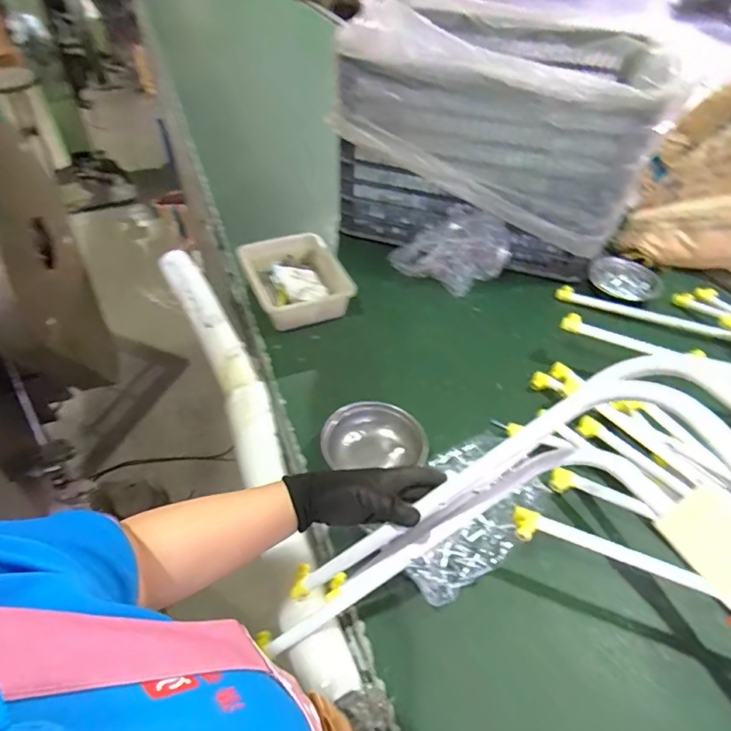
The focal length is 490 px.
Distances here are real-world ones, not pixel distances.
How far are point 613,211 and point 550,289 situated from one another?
19.3 cm

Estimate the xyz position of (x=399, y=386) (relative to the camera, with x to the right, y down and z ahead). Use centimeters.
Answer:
(6.2, 3.9, 89.7)

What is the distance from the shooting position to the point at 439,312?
38.82 inches

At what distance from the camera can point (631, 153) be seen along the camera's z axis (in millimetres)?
904

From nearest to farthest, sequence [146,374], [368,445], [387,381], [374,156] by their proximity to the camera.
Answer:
1. [368,445]
2. [387,381]
3. [374,156]
4. [146,374]

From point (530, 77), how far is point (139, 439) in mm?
1628

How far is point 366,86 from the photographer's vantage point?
2.942 ft

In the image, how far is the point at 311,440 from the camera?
78.7cm

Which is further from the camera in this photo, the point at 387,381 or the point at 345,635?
the point at 387,381

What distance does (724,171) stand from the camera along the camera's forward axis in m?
1.085

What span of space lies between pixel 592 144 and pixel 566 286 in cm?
28.7

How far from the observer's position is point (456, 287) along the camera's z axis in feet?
3.470

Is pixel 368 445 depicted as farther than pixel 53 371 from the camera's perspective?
No

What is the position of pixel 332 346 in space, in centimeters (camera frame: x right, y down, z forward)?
(-6.4, -3.5, 93.0)

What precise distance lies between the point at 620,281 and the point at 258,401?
0.825 m

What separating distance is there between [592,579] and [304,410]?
488 mm

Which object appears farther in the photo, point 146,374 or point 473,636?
point 146,374

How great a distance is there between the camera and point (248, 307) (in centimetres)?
100.4

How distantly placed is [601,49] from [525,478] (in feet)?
3.586

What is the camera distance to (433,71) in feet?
2.818

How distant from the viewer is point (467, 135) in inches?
37.05

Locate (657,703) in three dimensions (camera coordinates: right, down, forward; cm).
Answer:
(31.9, 36.9, 53.1)

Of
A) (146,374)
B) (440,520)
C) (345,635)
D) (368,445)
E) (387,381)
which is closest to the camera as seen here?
(440,520)
